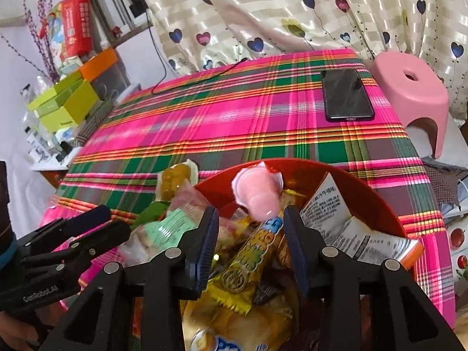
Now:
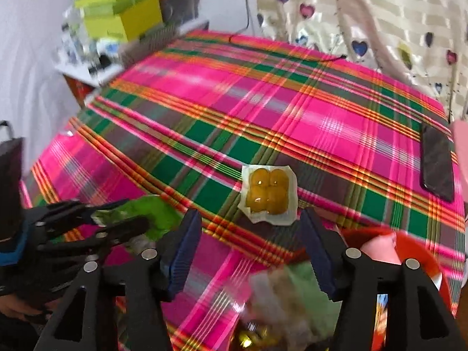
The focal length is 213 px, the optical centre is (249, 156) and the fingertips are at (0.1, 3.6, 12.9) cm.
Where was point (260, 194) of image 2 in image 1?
[167, 187]
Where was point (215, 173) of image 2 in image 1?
[143, 187]
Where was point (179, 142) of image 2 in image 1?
[120, 178]
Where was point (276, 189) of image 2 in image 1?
[178, 179]
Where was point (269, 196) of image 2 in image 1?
[173, 185]
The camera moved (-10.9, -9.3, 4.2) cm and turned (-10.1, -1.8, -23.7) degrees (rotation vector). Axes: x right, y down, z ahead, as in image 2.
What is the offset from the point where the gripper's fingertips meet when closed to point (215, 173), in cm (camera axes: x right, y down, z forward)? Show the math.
In image 1: (143, 187)
Lens distortion: significant, but it mostly cancels in the depth
With the camera's turn undone = (143, 187) rotated by (10.1, 1.8, 23.7) degrees = (154, 107)
Disparity in y = 107 - 173 = -66 px
Pixels from centre = 107 - 156 = -49 px
Depth = (focal length * move down - pixels from centre * move ahead) / disparity = (213 * (-9.3) - (-49) * 4.2) / (-66) = (-1980.9 - (-205.8)) / (-66) = -1775.1 / (-66) = 26.9 cm
Right of the camera = (x - centre x) * depth / focal length = (215 - 249) * 26.9 / 213 = -4.3 cm
Down from the camera = (y - centre y) * depth / focal length = (173 - 156) * 26.9 / 213 = 2.1 cm
Offset = (right, down, depth) - fingertips = (-4.3, 2.1, 26.9) - (0.1, 3.6, 12.9) = (-4.4, -1.5, 14.0) cm
Between the fingers? no
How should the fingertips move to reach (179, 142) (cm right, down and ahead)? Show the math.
In image 1: (120, 178)
Lens distortion: too large to triangulate
Estimated depth: about 29.3 cm
Right of the camera: about -10.1 cm
Down from the camera: about -2.1 cm
Offset = (right, down, depth) - fingertips = (-10.1, -2.1, 29.3) - (0.1, 3.6, 12.9) = (-10.2, -5.7, 16.4) cm
Between the fingers? no
